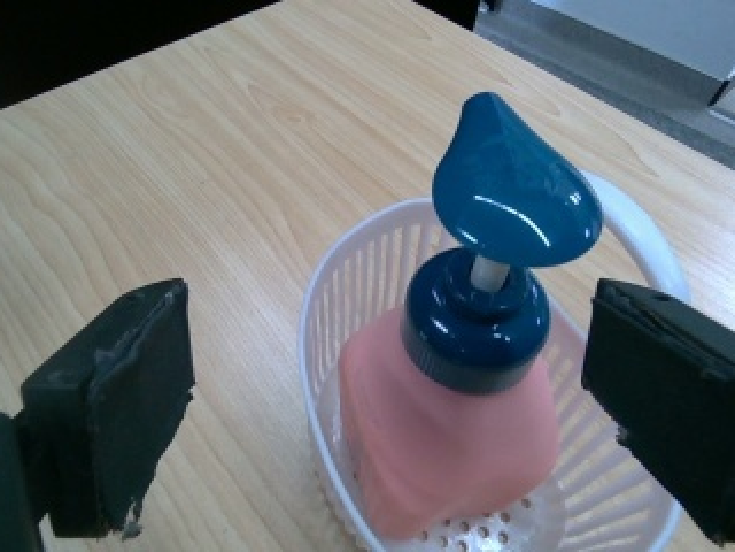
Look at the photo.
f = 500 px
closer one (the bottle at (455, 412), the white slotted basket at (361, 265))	The bottle.
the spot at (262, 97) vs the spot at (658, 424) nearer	The spot at (658, 424).
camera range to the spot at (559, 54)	1.610 m.
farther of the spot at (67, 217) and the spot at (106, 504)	The spot at (67, 217).
